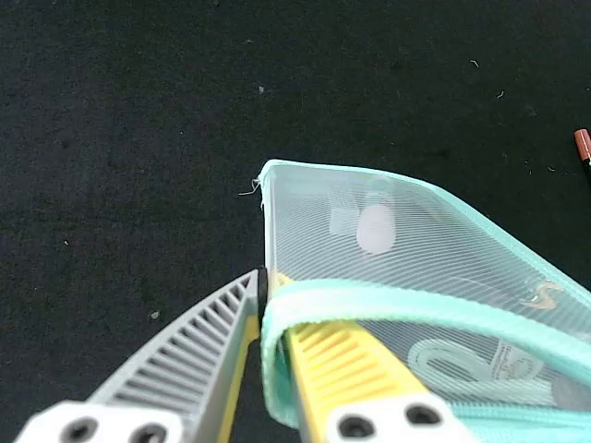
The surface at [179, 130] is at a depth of 11.8 in.
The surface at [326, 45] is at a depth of 13.0 in.
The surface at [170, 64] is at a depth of 12.4 in.
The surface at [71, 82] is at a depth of 11.9 in.
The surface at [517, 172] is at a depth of 12.3 in.
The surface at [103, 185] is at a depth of 11.1 in.
